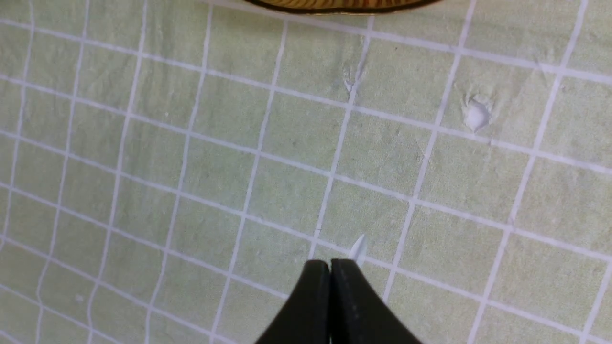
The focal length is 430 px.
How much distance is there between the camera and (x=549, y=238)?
0.714 feet

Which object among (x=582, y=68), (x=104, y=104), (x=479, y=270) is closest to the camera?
(x=582, y=68)

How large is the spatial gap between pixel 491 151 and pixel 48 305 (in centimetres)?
32.9

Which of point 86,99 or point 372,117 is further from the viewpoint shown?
point 86,99

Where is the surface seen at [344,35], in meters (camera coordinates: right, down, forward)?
(0.016, -0.081, 0.242)

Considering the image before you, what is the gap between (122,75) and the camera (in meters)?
0.290

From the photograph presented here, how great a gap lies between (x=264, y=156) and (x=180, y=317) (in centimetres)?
12.5

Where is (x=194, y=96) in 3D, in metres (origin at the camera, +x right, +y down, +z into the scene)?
(-0.076, -0.053, 0.274)

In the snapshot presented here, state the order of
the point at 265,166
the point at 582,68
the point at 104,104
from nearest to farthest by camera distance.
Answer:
the point at 582,68, the point at 265,166, the point at 104,104

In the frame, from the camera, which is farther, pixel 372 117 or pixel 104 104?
pixel 104 104

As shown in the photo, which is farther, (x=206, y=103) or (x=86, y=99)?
(x=86, y=99)

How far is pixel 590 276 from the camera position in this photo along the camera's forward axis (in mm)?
213

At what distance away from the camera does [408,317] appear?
0.798ft

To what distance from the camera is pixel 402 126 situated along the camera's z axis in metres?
0.236

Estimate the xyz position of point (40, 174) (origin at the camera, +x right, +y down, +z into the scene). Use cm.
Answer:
(-20.3, -0.4, 32.1)

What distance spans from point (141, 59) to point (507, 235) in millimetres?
245

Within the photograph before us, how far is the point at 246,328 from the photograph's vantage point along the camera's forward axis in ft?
0.905

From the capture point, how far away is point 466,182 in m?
0.228

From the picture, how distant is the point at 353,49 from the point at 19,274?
0.999 feet

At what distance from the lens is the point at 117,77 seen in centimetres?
29.1

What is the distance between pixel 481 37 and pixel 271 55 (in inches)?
4.56

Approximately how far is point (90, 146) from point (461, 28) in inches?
9.88

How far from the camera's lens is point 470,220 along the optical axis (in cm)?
22.9
